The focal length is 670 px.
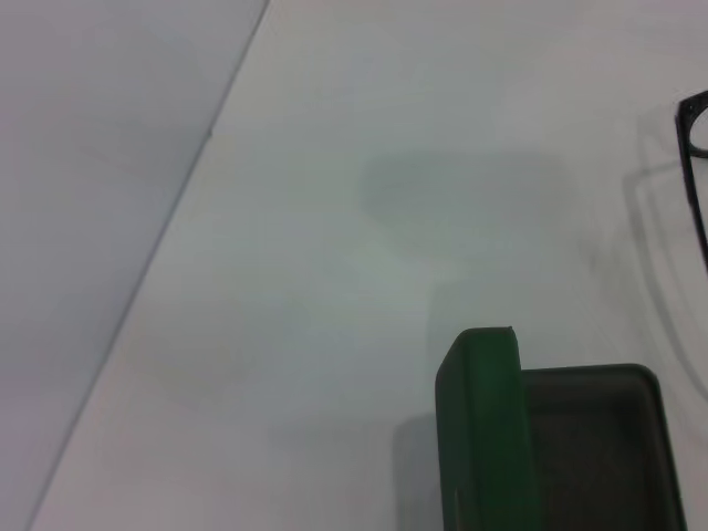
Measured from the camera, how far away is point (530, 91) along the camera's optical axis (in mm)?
361

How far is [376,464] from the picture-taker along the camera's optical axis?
0.300m

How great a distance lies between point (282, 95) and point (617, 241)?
0.208m

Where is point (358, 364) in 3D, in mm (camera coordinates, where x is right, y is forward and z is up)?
(6, 322, -46)

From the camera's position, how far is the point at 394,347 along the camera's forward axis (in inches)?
12.63

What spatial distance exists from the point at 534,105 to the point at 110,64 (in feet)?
0.702

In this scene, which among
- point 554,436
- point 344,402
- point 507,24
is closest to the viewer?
point 554,436

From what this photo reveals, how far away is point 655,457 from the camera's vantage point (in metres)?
0.263

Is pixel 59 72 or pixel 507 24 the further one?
pixel 507 24

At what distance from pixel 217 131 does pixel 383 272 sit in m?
0.144

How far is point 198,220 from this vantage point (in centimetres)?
38.2

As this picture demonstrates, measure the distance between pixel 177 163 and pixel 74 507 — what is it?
0.187m

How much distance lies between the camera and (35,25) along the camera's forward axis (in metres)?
0.279

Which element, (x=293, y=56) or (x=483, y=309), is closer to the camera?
(x=483, y=309)

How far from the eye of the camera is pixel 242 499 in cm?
31.0

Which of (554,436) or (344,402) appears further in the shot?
(344,402)

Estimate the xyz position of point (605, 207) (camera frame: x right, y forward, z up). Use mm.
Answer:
(123, 323, 29)

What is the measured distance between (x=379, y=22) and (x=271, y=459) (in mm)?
262

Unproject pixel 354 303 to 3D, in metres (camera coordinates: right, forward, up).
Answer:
(0.004, 0.336, -0.018)

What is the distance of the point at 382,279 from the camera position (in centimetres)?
33.8

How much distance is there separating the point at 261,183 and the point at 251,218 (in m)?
0.023

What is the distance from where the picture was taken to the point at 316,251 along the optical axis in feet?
1.162

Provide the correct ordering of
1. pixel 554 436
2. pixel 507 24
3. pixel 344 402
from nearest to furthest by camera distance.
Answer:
pixel 554 436
pixel 344 402
pixel 507 24
